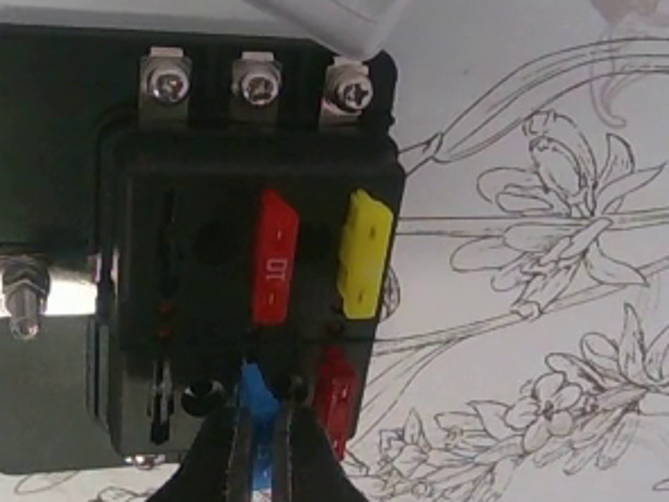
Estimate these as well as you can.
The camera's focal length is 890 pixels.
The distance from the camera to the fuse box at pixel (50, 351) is 16 centimeters.
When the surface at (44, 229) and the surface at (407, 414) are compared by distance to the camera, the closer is the surface at (44, 229).
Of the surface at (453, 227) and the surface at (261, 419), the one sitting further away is the surface at (453, 227).
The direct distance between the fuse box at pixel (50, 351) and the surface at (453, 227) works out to 8 centimeters.
